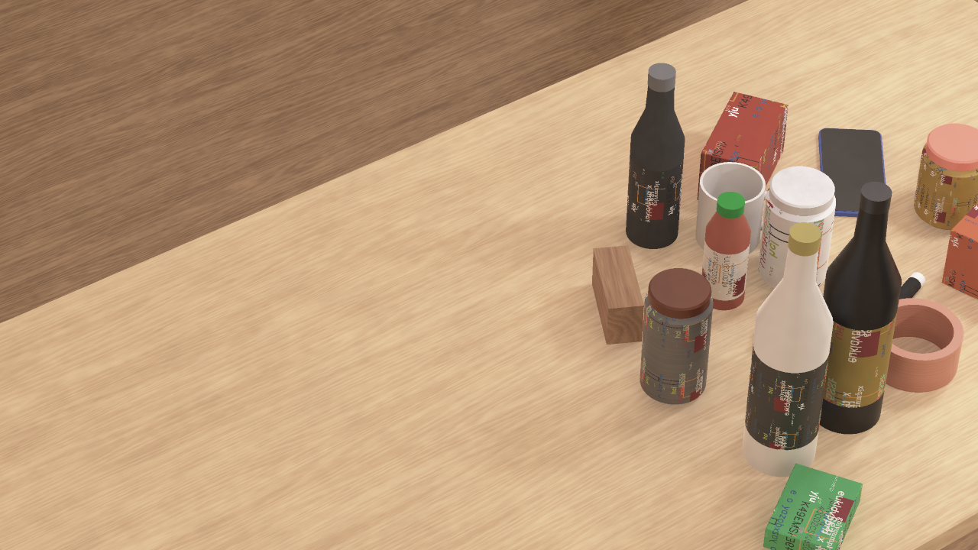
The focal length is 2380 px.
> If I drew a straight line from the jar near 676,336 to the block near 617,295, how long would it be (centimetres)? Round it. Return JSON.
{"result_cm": 14}
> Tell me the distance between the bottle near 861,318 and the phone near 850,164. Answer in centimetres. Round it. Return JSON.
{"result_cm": 46}
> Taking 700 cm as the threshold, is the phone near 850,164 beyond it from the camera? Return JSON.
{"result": false}
